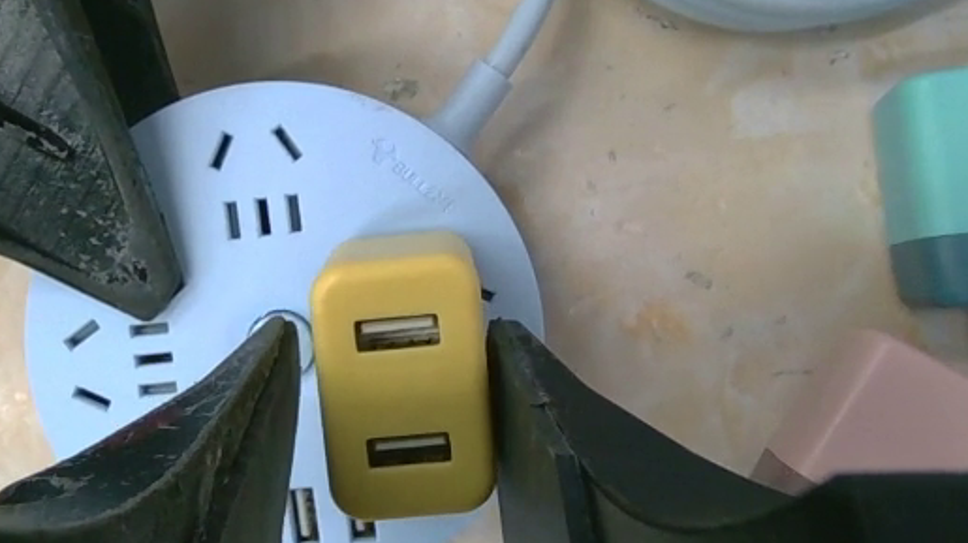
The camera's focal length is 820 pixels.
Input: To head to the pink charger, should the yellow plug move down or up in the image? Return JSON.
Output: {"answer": "down"}
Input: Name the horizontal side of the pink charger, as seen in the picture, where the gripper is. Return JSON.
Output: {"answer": "left"}
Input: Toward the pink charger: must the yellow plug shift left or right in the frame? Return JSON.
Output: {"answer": "right"}
